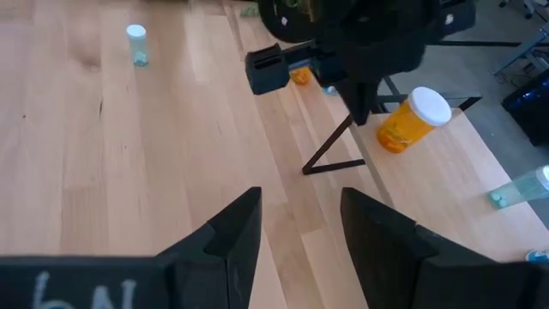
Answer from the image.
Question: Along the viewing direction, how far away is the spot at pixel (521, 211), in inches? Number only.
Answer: 12.9

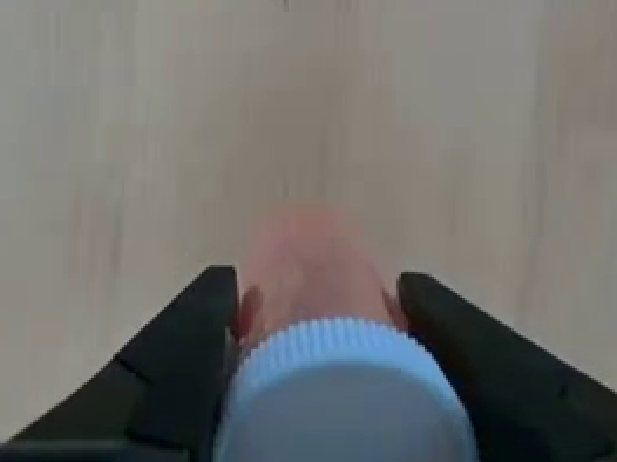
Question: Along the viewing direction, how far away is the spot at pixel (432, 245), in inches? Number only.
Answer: 7.2

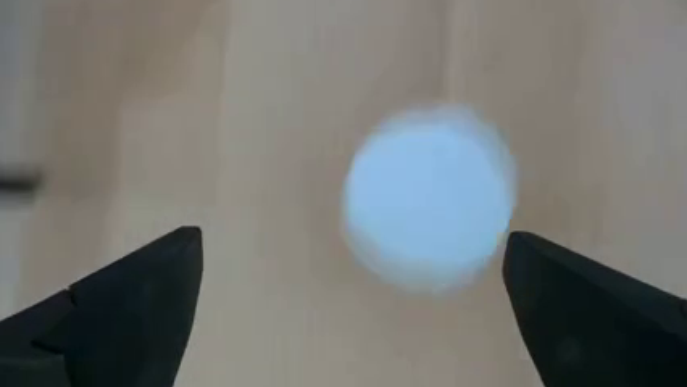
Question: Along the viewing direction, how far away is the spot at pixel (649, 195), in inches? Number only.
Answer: 7.8

